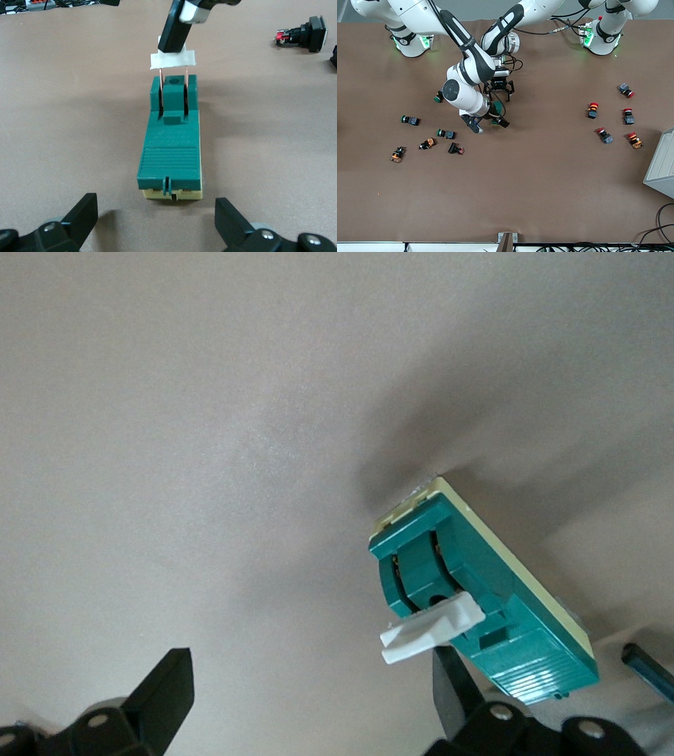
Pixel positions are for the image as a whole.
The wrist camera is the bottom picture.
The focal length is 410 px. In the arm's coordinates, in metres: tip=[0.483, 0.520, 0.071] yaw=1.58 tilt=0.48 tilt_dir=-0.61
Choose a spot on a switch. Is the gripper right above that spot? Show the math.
Switch: pixel (495, 598)
Where the gripper would land: (354, 555)
Gap right in the image ~ 0.067 m
Gap up in the image ~ 0.021 m (as if seen from straight overhead; perspective puts the point's pixel below the landing spot)
Image right, in the arm's axes = (cos(yaw), sin(yaw)) = (cos(1.58), sin(1.58)) = (-0.009, 1.000)
Image up, in the arm's axes = (-sin(yaw), cos(yaw)) = (-1.000, -0.009)
Move = gap right * image right + gap up * image up = 0.067 * (-0.009, 1.000) + 0.021 * (-1.000, -0.009) = (-0.022, 0.067) m
Goal = tip + move = (0.483, 0.520) + (-0.022, 0.067) = (0.461, 0.587) m
Length of the move = sqrt((-0.022)**2 + 0.067**2) = 0.071 m
Lined up (within 0.02 m)? 0.071 >= 0.02, so no
